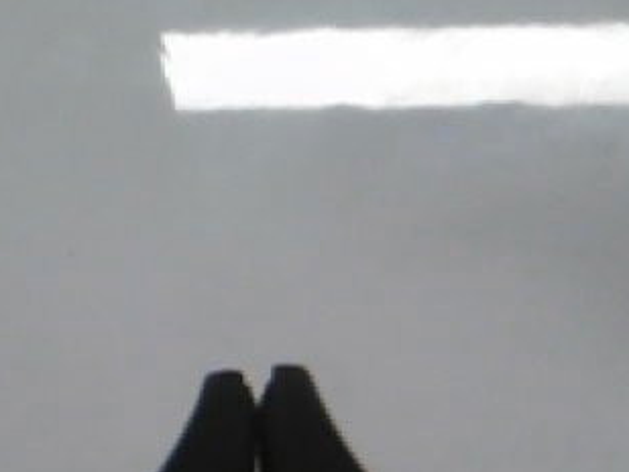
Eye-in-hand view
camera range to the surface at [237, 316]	296 millimeters.
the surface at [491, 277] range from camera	295 millimeters.
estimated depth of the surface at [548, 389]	284 millimeters.
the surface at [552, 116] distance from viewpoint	310 millimeters.
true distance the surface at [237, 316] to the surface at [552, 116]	114 millimeters.
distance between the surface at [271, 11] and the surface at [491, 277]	114 millimeters.
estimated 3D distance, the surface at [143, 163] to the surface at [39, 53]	56 millimeters.
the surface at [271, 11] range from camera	327 millimeters.
